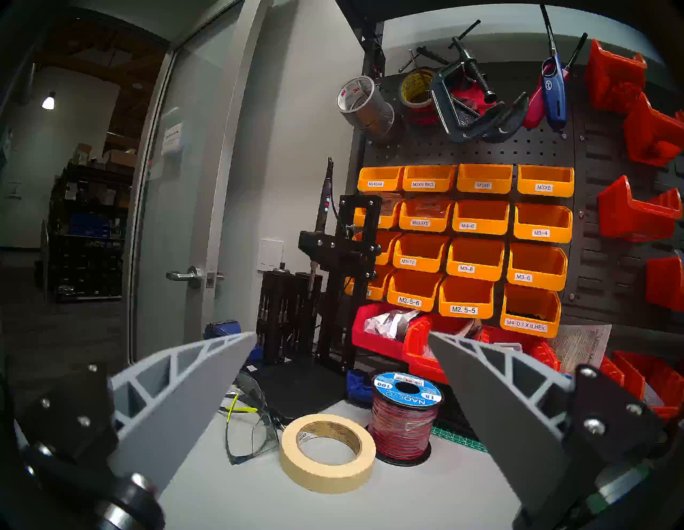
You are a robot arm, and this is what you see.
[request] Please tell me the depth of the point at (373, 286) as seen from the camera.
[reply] About 537 mm.
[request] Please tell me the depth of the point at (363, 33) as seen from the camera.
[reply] About 604 mm.
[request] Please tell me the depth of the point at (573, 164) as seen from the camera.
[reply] About 411 mm.
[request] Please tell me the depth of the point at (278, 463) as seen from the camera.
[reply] About 275 mm.
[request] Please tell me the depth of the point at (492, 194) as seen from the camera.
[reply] About 446 mm.
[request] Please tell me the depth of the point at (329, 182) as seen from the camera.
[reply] About 427 mm.
